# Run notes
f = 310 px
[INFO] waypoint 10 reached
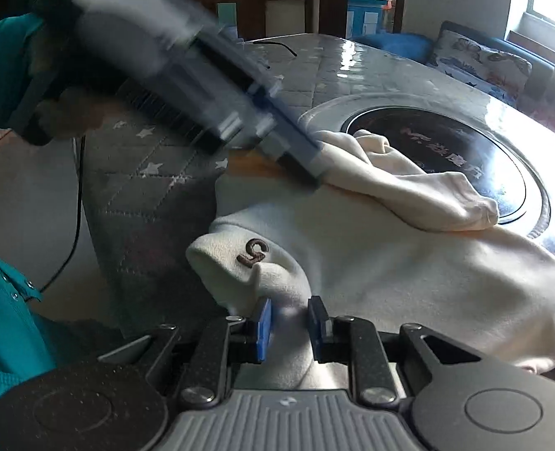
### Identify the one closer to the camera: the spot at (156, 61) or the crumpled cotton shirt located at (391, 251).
The spot at (156, 61)

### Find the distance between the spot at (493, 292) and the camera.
154 mm

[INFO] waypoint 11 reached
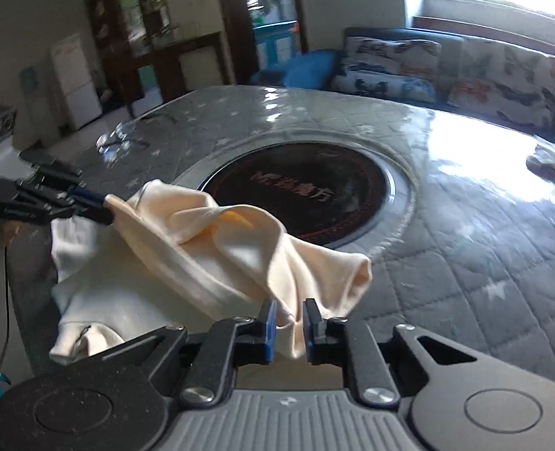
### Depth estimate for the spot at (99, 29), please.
3555 mm

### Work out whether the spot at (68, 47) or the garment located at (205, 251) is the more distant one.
The spot at (68, 47)

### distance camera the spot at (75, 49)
3235 mm

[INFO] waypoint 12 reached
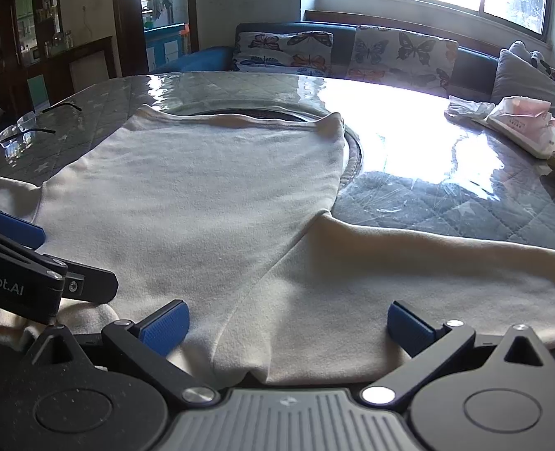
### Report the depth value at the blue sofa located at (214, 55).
1612 mm

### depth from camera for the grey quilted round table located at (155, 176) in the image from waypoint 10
282 mm

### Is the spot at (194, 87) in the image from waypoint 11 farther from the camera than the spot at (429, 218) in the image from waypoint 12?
Yes

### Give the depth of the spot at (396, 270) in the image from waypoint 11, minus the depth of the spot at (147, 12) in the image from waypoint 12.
-2623 mm

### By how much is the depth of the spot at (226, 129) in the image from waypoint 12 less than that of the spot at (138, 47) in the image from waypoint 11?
3578 mm

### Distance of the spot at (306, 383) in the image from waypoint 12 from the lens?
124 mm

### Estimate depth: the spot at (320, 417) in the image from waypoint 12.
50 mm

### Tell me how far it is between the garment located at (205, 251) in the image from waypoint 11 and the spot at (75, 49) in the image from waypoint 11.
4915 mm

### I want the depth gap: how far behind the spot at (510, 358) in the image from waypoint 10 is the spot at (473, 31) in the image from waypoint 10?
1190 mm

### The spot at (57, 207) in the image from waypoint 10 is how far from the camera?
1368 mm

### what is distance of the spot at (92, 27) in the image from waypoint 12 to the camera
2023 mm

